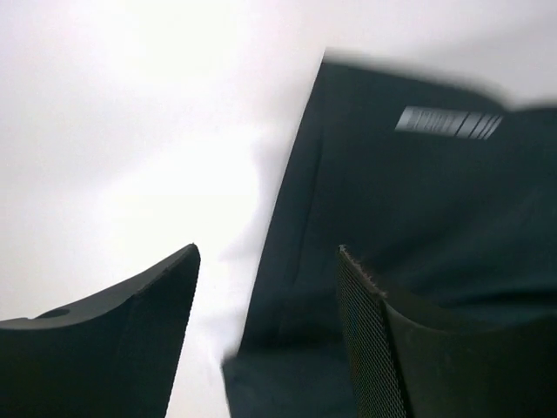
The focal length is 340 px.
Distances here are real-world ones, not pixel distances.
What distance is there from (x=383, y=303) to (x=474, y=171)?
21.1 cm

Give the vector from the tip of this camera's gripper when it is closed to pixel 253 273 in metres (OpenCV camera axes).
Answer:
(-0.014, 0.032, 0.127)

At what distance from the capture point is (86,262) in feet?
0.94

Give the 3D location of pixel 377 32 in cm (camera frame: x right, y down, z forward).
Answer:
(7.0, -12.8, 24.2)

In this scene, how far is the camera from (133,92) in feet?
0.85

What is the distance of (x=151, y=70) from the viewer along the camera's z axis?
256 millimetres

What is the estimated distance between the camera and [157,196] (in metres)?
0.27

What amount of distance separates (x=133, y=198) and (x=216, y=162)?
0.07m

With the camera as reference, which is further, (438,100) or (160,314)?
(438,100)

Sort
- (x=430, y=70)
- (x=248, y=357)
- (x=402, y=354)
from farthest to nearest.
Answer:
(x=248, y=357), (x=430, y=70), (x=402, y=354)

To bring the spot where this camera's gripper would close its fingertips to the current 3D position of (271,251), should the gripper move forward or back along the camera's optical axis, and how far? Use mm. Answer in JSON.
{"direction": "forward", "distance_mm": 121}

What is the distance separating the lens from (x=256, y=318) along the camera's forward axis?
11.01 inches

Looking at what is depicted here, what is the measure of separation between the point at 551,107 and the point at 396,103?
0.11 metres

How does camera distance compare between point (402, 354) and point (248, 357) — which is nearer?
point (402, 354)

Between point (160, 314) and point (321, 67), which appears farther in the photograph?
point (321, 67)

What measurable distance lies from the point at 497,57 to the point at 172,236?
0.28 metres

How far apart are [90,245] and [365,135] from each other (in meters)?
0.24

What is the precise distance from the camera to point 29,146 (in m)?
0.27

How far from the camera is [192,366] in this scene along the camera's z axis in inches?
11.57

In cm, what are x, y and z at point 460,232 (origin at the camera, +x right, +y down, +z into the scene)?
(13.8, 1.5, 25.8)

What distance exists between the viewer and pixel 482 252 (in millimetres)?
258

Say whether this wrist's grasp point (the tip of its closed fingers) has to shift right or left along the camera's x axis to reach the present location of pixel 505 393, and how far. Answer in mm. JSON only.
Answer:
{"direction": "right", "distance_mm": 35}

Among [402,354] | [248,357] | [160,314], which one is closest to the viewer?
[402,354]

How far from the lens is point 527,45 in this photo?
237mm

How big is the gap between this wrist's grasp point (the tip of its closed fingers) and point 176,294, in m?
0.04

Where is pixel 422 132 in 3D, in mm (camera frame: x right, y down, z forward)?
(106, -58, 250)

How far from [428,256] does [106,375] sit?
0.24 meters
